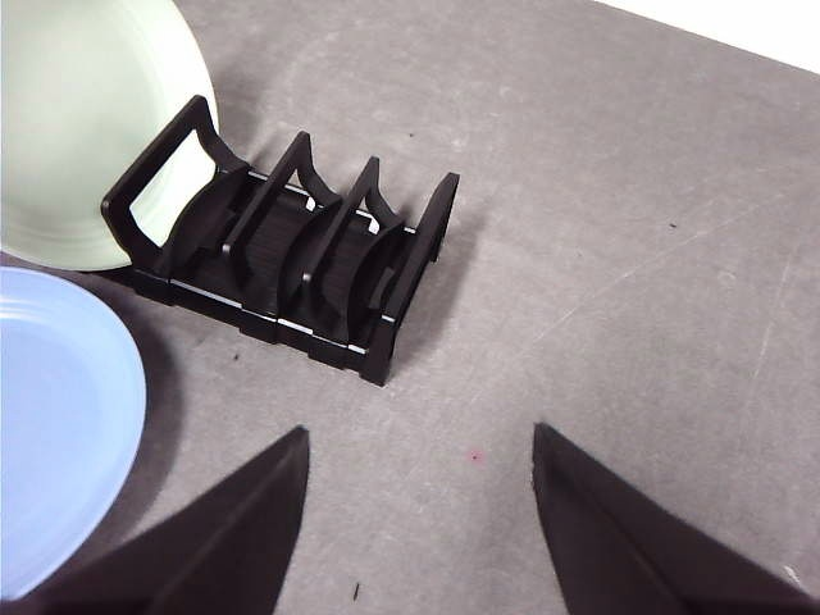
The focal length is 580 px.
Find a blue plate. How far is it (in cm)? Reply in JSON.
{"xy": [72, 378], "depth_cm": 33.0}
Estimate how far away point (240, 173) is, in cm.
39.5
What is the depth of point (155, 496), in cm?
31.1
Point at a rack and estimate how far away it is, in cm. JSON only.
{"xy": [314, 272], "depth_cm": 31.0}
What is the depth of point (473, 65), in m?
0.548
